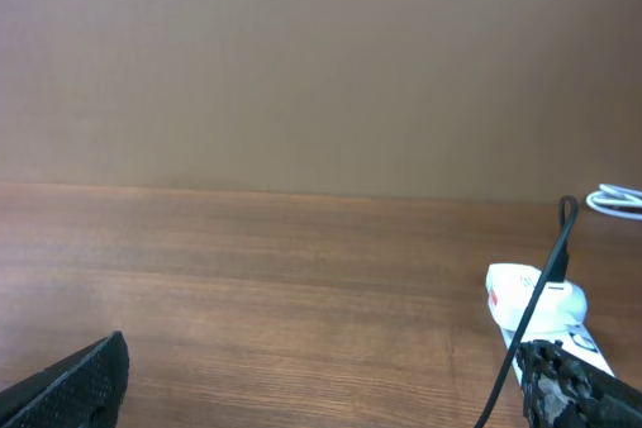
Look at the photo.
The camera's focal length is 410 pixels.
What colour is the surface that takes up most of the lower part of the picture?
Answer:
The surface is brown.
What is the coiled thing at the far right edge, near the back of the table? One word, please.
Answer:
Cable
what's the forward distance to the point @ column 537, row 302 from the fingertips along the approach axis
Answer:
188mm
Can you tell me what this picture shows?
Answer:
A mostly empty brown wood-look surface against a plain beige-brown background, with a white device with a black cord and a coiled white cable on the right, and dark gripper fingers at the bottom edges.
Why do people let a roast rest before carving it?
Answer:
Resting helps the meat hold on to its juices when it is cut.
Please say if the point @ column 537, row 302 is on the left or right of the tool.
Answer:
right
